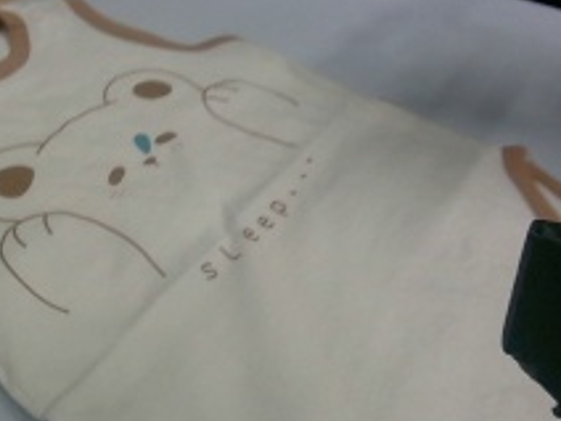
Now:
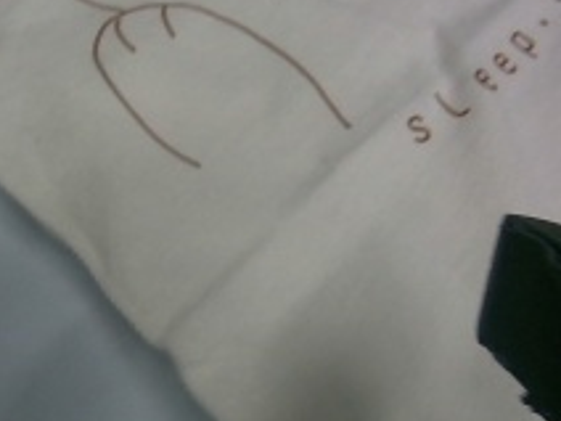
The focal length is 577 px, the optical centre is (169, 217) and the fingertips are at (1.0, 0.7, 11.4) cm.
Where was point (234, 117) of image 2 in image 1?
[90, 279]
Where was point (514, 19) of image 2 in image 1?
[273, 193]
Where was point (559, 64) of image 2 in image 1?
[301, 218]
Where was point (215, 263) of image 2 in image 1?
[78, 368]
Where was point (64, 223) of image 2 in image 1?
out of view
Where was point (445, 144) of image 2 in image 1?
[225, 278]
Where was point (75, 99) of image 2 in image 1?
out of view
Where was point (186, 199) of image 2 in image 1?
[60, 333]
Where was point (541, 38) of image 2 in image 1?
[290, 203]
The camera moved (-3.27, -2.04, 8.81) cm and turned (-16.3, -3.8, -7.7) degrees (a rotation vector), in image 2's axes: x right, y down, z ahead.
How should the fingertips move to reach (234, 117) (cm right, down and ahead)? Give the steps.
Same point in image 1: (90, 279)
Lens distortion: small
Without the rotation = (90, 279) rotated by (16.3, 3.8, 7.7) degrees = (132, 105)
Shift in x = 132 − 234 = -102 px
Pixels from centre = 132 − 169 = -37 px
Depth = (focal length × move right − pixels from centre × move ahead) ÷ shift = (577 × (-3.27) − (-37) × 8.81) ÷ (-102) = (-1886.79 − (-325.97)) ÷ (-102) = -1560.82 ÷ (-102) = 15.3 cm
Right of the camera = (x − centre x) × depth ÷ focal length = (234 − 169) × 15.3 ÷ 577 = 1.7 cm
Down from the camera = (y − centre y) × depth ÷ focal length = (117 − 217) × 15.3 ÷ 577 = -2.7 cm
From the fingertips = (right, down, depth) − fingertips = (1.7, -2.7, 15.3) − (1.0, 0.7, 11.4) = (0.7, -3.4, 3.9) cm
Between the fingers? no
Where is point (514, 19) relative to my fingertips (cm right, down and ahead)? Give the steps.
Same point in image 1: (273, 193)
Lens distortion: small
Without the rotation = (273, 193) rotated by (16.3, 3.8, 7.7) degrees = (334, 39)
Shift in x = 334 − 514 = -180 px
Pixels from centre = 334 − 169 = 165 px
Depth = (focal length × move right − pixels from centre × move ahead) ÷ shift = (577 × (-3.27) − 165 × 8.81) ÷ (-180) = (-1886.79 − 1453.65) ÷ (-180) = -3340.44 ÷ (-180) = 18.6 cm
Right of the camera ≈ 11.3 cm
Down from the camera ≈ -6.5 cm
From the fingertips = (right, down, depth) − fingertips = (11.3, -6.5, 18.6) − (1.0, 0.7, 11.4) = (10.3, -7.2, 7.2) cm
Between the fingers? no
